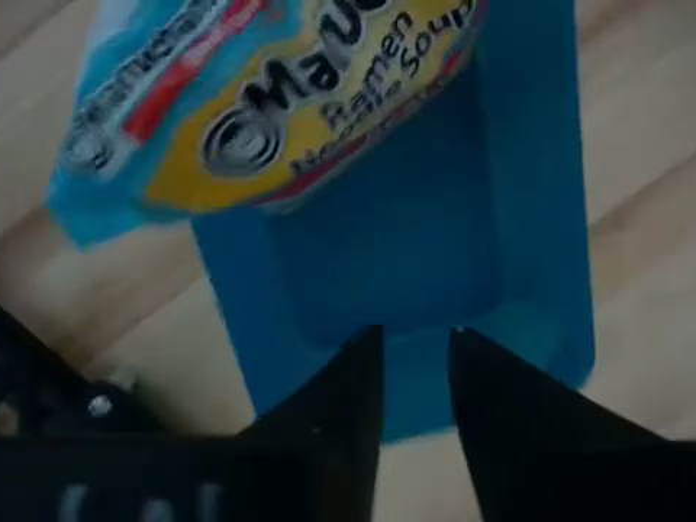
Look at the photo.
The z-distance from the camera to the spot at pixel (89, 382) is 0.233 metres.
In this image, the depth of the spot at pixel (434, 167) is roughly 0.206 metres.
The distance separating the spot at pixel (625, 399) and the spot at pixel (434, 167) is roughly 0.181 metres.
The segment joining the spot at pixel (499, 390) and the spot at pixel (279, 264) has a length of 0.150 metres.
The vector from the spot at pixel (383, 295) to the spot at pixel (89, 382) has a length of 0.149 metres.
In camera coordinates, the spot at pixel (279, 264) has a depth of 0.211 metres.
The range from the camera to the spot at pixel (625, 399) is 0.260 metres.
